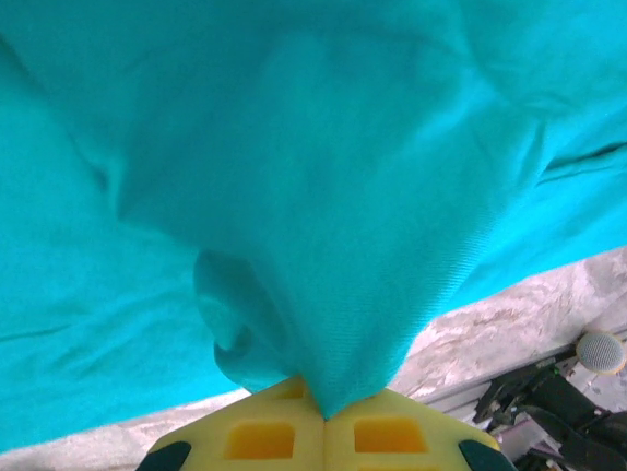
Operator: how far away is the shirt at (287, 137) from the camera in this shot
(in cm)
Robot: 14.7
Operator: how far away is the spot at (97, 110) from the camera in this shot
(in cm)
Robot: 12.3
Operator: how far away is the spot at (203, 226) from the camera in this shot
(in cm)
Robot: 14.0
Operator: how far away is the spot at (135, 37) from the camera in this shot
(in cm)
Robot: 12.2
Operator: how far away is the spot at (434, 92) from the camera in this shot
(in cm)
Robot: 17.8
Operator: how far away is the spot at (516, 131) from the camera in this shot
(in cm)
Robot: 21.1
